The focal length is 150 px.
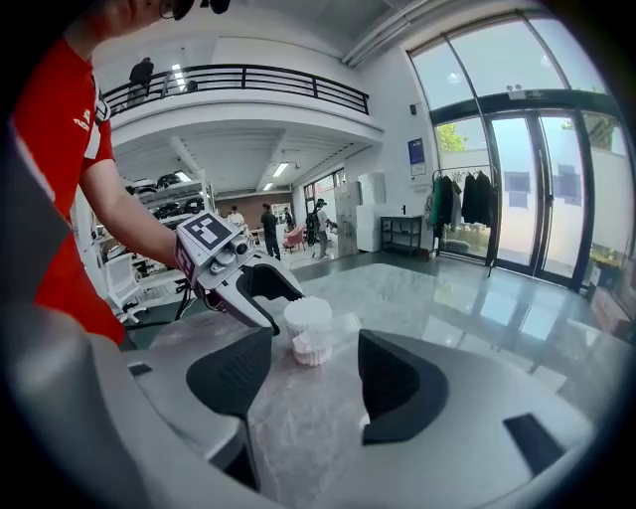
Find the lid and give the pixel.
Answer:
(311, 348)

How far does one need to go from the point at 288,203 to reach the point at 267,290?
6.219 metres

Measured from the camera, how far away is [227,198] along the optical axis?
16.486 feet

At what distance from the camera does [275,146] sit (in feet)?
8.264

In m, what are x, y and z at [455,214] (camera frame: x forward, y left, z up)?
(1.652, -1.959, 0.550)

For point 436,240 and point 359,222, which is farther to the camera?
point 359,222

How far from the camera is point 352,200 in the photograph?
9.943 ft

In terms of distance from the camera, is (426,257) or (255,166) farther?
(255,166)

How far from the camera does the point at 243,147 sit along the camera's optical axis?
248.0 cm

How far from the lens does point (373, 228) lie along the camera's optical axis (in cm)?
261.1

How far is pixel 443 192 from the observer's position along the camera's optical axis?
1.721m

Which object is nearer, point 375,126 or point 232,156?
point 375,126

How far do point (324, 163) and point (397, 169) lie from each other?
2398 millimetres

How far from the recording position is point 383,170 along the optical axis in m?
2.610

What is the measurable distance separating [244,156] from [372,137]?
273.8cm

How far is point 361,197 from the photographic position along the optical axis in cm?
289.9

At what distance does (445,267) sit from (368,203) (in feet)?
5.764

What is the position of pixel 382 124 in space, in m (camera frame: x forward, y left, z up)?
(2.229, -1.233, 2.468)
